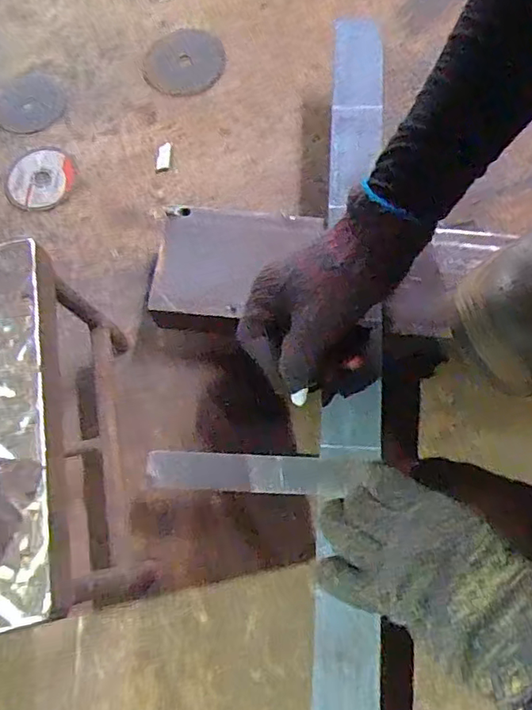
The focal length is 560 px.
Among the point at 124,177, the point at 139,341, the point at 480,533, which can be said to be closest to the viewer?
the point at 480,533

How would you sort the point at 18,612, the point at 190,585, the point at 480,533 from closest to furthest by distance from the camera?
the point at 18,612, the point at 480,533, the point at 190,585

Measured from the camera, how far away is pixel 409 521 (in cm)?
33.6

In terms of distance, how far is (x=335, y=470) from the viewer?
0.420 metres

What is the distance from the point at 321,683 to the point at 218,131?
50.5cm

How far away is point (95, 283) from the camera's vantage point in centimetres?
54.3

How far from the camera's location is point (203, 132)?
1.906ft

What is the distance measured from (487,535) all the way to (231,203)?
384 millimetres

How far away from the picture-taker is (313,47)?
60.6 centimetres

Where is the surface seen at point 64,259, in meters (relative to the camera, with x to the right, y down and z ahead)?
(-0.195, -0.093, 0.547)

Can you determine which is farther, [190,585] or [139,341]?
[139,341]

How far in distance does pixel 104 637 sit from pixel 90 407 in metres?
0.180

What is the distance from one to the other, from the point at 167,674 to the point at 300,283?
0.313 metres

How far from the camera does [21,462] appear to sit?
0.304 metres

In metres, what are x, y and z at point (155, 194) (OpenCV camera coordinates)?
(-0.112, -0.164, 0.565)

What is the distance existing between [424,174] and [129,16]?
1.652 feet

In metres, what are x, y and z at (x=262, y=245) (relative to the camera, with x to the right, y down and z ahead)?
(-0.002, -0.096, 0.479)

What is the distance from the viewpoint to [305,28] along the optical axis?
0.615 m

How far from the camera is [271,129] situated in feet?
1.900

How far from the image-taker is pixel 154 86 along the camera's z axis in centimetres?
60.1

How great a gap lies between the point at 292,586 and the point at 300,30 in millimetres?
577

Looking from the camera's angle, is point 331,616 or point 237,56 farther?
point 237,56

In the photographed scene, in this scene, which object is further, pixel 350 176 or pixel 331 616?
pixel 350 176
